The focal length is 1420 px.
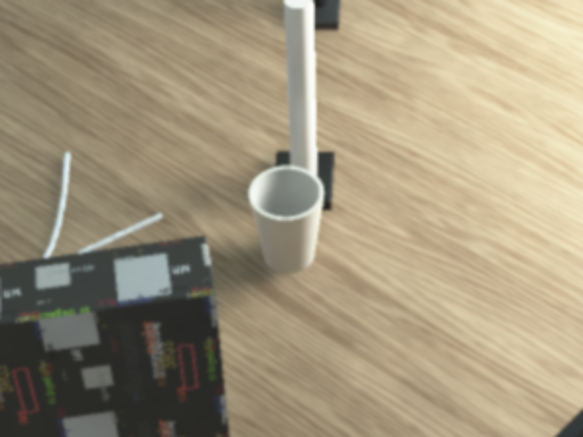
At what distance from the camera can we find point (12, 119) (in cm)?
152.8

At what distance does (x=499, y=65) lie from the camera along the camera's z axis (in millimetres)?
1566

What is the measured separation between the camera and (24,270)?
3.161 feet

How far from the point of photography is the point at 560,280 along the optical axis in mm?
1351

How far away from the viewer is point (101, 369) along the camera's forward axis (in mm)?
983

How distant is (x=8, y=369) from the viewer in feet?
3.171

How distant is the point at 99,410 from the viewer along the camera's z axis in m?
1.016

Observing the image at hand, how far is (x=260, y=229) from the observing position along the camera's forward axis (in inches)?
52.27

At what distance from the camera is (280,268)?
1.361 metres
